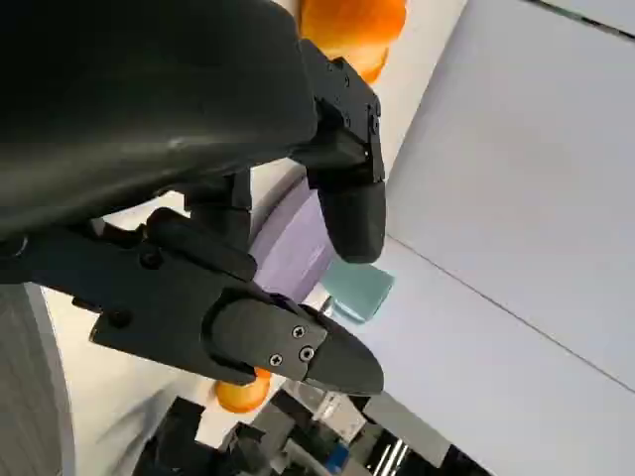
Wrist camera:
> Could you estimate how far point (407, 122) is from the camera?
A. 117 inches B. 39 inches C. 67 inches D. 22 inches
D. 22 inches
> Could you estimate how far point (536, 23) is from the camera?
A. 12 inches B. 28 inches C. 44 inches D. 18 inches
D. 18 inches
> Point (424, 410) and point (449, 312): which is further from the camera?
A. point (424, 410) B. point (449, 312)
A. point (424, 410)
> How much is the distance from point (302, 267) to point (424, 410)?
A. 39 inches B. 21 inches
B. 21 inches
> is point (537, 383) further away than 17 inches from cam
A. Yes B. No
A. Yes
